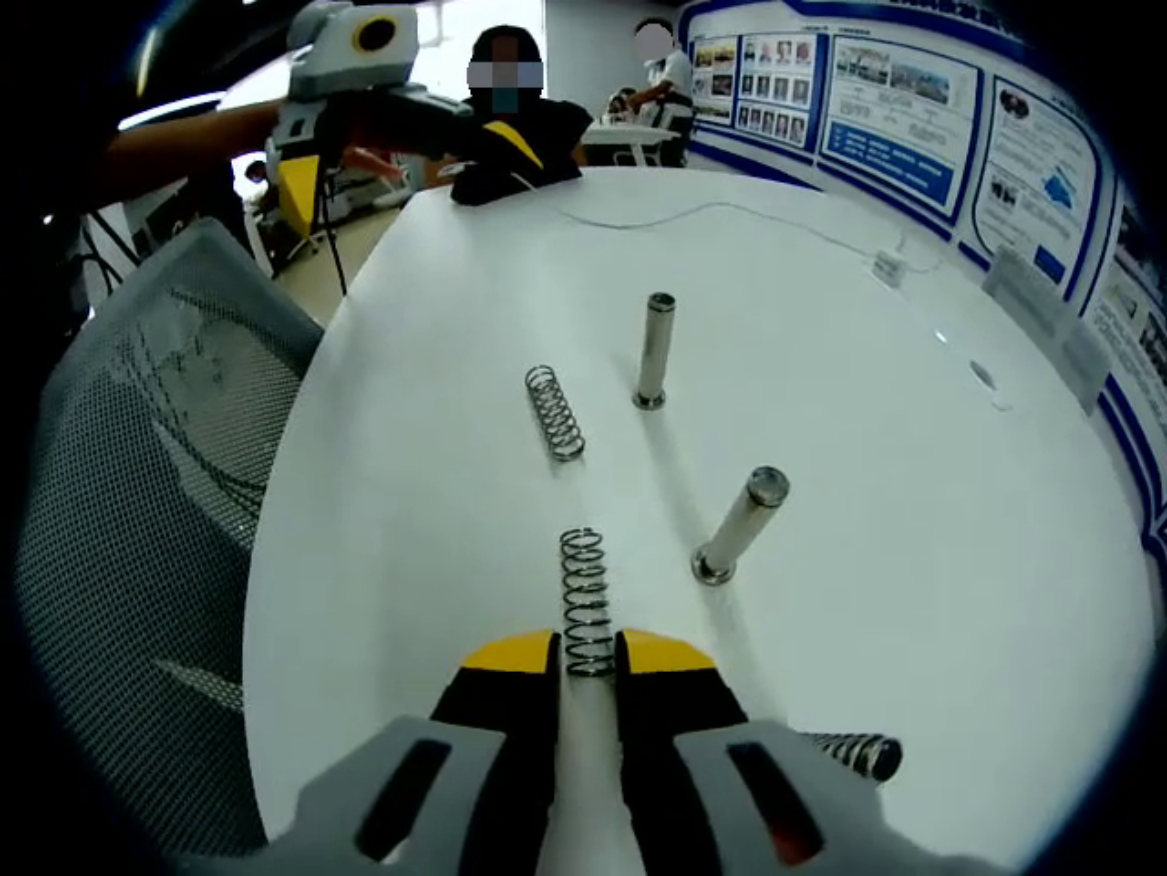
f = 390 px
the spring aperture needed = 0.6 inches
